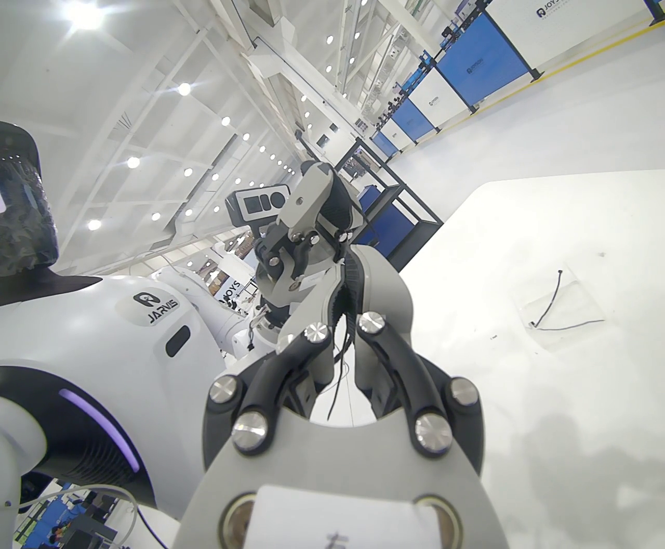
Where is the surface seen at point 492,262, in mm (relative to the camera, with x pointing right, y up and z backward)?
(341, 1, -554)

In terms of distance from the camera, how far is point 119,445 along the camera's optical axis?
0.849 feet

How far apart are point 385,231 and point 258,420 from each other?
1760mm

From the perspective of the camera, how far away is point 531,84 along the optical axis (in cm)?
278.4

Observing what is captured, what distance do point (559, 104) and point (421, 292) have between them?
2.578m

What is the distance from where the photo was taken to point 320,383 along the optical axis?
88 mm

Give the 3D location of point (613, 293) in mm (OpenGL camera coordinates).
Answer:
(369, -42, -321)

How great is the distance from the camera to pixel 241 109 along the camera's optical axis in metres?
5.123

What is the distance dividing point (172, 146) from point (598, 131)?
5.554 meters

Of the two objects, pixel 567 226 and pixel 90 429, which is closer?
pixel 90 429

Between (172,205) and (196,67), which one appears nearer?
(196,67)

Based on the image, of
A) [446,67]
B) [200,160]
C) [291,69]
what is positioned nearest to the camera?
[446,67]

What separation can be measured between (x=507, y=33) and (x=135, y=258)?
715.9 centimetres

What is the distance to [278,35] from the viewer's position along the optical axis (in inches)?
155.21

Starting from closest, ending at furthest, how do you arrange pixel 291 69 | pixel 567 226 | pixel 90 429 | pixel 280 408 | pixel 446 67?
pixel 280 408 → pixel 90 429 → pixel 567 226 → pixel 446 67 → pixel 291 69

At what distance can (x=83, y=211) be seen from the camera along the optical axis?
3489mm

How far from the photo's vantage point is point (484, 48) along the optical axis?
9.640ft

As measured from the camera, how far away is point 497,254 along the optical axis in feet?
1.832

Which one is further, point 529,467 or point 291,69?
point 291,69

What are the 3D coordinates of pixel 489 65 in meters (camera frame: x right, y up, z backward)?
(1.906, 2.543, -3.071)

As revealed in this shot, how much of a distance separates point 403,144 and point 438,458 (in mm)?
5991

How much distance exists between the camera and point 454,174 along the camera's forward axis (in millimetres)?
2862

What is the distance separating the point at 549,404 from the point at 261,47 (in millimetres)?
5547
